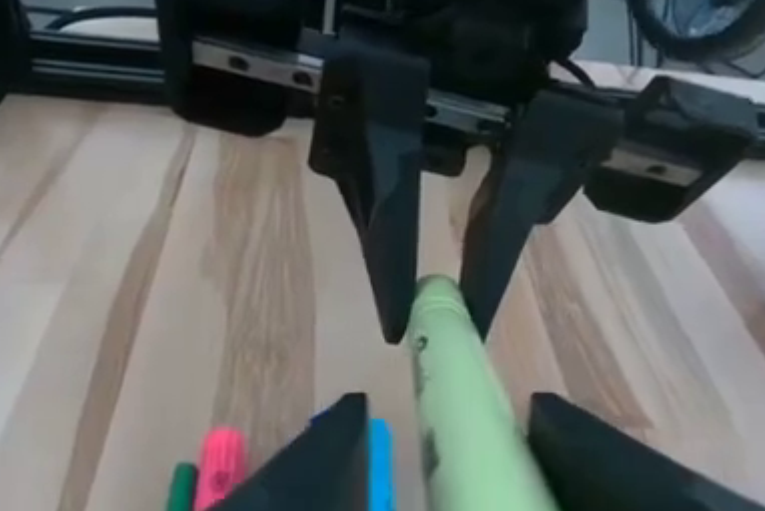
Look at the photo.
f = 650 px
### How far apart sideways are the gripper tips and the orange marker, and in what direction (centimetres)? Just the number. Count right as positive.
-7.7

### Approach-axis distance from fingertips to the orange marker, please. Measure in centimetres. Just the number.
12.5

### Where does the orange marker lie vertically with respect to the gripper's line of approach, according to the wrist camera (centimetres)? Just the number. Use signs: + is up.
-9.9

